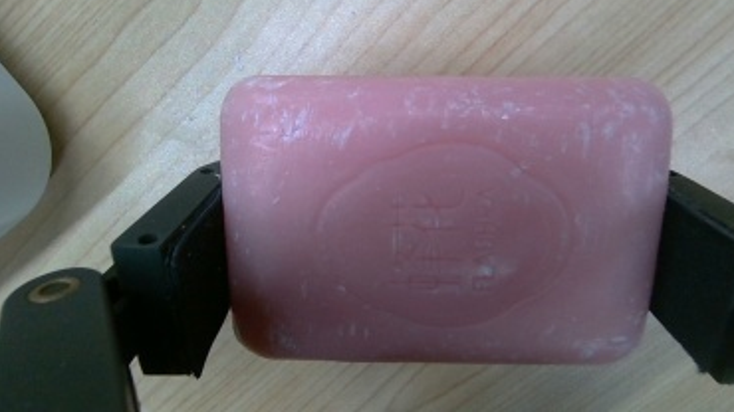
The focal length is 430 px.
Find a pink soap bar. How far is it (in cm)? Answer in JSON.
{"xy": [445, 203], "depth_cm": 6.7}
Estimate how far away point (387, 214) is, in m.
0.067
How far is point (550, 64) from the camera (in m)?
0.109
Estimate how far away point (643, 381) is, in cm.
12.3
